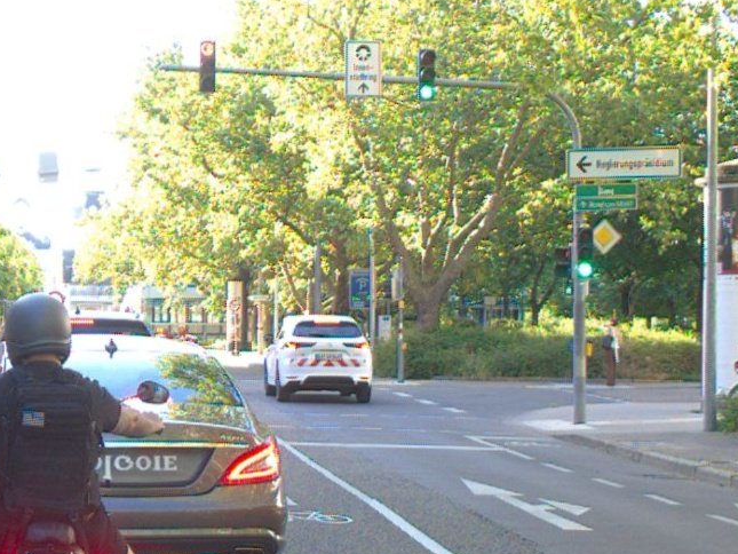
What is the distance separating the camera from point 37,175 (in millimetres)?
51069

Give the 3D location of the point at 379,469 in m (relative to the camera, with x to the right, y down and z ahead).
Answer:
(0.10, 2.00, 20.17)

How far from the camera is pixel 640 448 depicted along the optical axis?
24526 millimetres

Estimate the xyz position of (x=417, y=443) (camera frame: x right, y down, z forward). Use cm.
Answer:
(64, 215, 2529)

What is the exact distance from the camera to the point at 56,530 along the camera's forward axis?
646 cm

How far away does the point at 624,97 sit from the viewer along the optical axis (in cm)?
5073

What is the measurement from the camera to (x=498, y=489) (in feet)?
59.7

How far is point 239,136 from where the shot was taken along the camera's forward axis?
2774 inches

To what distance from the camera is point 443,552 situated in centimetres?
1281

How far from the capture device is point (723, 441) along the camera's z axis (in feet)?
82.3

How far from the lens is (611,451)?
25.1m
